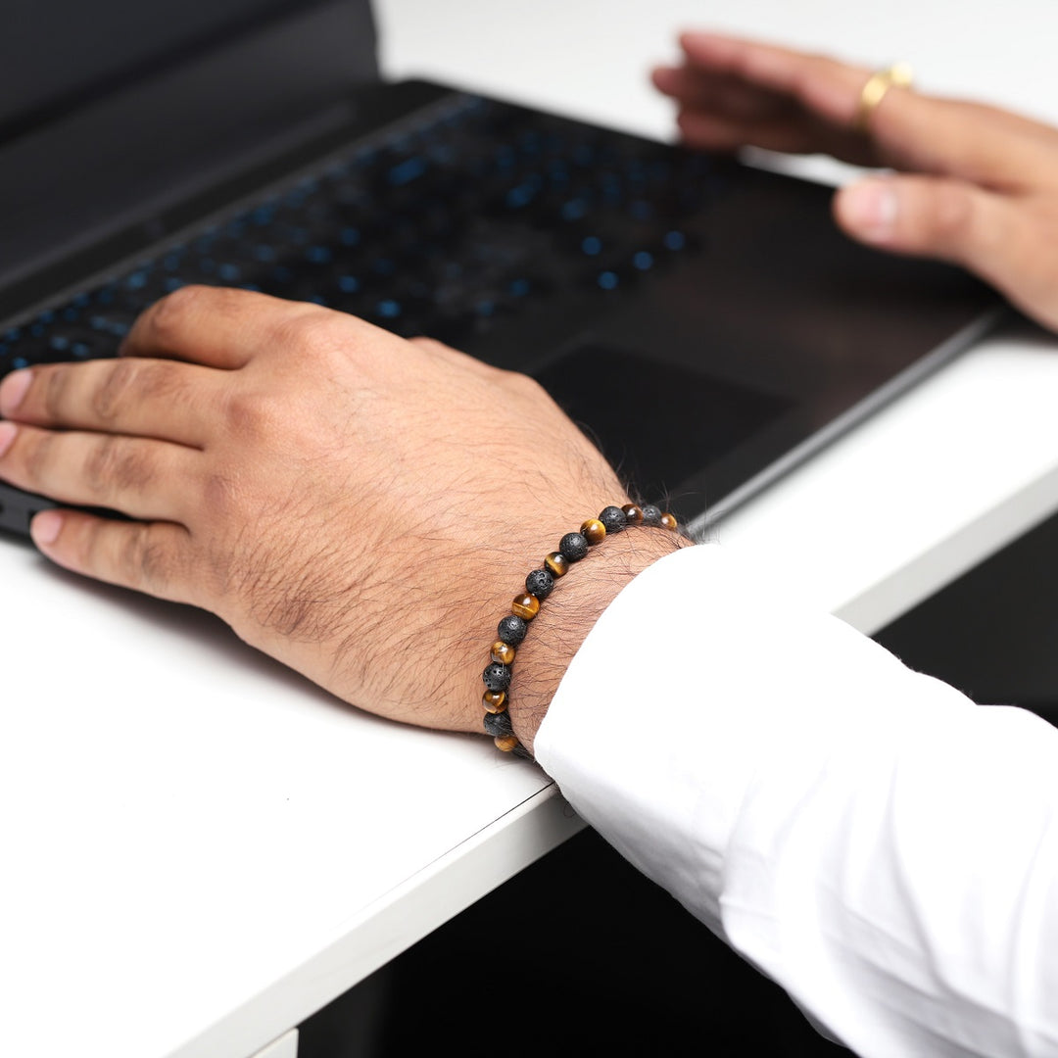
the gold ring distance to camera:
0.73 meters
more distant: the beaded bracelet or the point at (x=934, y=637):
the point at (x=934, y=637)
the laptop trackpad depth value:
0.61 meters
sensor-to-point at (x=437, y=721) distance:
0.53 meters
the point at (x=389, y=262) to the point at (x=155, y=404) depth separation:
0.09 meters
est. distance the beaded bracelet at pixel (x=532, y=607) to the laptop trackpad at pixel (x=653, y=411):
0.10 meters
